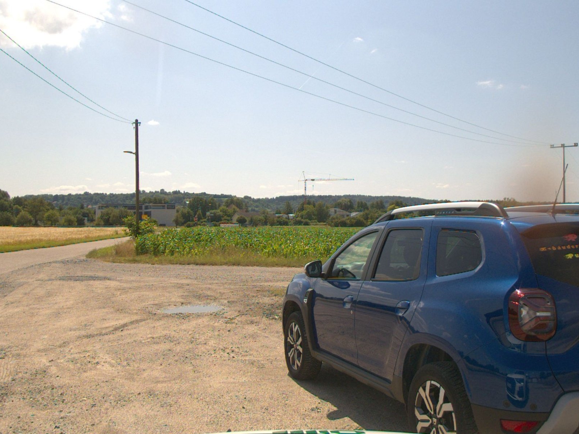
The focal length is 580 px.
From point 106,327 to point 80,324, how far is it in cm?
56

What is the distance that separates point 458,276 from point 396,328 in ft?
2.23

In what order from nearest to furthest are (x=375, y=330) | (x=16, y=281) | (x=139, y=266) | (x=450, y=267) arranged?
(x=450, y=267) → (x=375, y=330) → (x=16, y=281) → (x=139, y=266)

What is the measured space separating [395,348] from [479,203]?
120cm

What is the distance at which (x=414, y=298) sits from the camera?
4.02 meters

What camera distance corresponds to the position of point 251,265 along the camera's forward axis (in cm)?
2008

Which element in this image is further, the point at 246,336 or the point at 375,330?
the point at 246,336

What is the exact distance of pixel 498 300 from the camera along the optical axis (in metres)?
3.30

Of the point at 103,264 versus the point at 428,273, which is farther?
the point at 103,264

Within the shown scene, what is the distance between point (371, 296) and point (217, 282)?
11030 millimetres

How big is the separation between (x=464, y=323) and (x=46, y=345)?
5984mm

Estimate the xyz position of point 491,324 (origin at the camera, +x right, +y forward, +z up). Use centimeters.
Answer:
(114, 331, -58)

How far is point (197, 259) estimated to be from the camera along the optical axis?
2122 centimetres

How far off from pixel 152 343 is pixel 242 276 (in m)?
9.20

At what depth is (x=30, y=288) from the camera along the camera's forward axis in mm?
13436

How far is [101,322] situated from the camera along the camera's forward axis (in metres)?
9.31

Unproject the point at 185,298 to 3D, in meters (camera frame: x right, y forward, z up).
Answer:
(-2.17, 12.22, -1.63)

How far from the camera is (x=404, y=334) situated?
4138 millimetres

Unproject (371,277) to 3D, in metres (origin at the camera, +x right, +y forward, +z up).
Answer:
(0.68, 4.84, -0.48)

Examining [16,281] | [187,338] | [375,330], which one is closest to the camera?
[375,330]

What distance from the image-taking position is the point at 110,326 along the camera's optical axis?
9.05 metres

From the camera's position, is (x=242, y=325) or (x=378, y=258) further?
(x=242, y=325)

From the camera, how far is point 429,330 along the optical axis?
3.83 m
